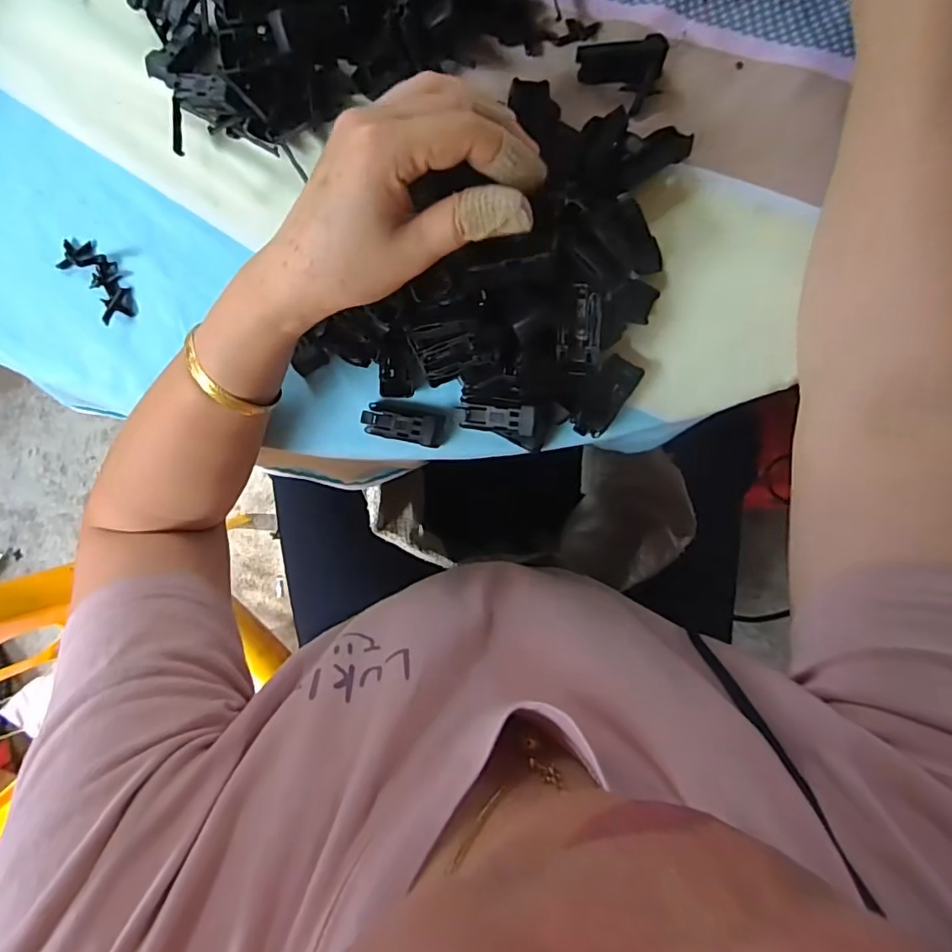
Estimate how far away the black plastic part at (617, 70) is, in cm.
31.4
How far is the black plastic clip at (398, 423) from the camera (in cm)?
32.9
